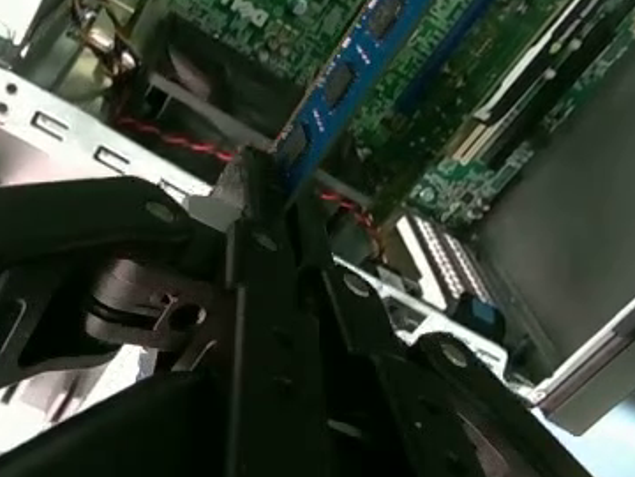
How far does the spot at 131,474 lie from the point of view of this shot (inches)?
2.8 inches
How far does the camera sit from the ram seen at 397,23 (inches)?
5.8 inches
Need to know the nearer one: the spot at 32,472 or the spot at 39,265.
the spot at 32,472
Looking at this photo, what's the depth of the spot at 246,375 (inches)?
3.3 inches
